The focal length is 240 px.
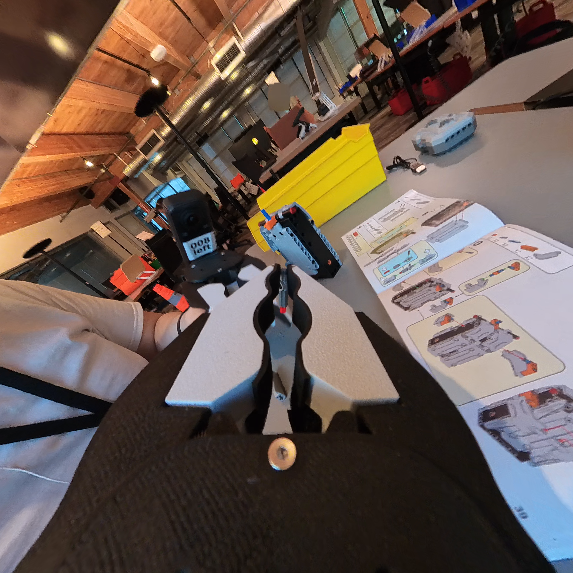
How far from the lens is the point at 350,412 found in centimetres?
6.1

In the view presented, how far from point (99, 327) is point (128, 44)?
563.8cm

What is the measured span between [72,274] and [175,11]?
15.391 ft

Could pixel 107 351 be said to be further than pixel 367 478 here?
Yes

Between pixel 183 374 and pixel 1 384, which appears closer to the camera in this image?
pixel 183 374

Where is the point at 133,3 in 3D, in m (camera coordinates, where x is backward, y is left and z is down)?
(-3.415, 2.169, -4.017)

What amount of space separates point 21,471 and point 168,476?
0.993ft

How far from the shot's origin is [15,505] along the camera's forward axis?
0.210 meters

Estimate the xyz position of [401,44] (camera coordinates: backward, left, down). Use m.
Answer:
(-2.962, -1.414, -2.980)

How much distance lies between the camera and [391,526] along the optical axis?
0.041m

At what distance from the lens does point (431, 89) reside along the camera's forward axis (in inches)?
115.20

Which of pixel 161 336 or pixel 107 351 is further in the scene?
pixel 161 336

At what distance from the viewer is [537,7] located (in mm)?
2145

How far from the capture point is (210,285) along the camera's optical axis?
10.24 inches

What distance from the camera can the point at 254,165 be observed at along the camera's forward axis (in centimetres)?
216.7

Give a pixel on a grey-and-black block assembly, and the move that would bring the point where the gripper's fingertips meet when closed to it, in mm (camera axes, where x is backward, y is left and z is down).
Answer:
[299, 241], offset (-157, -18, -44)

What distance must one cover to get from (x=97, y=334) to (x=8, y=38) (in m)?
3.501

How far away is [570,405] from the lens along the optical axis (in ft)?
0.382
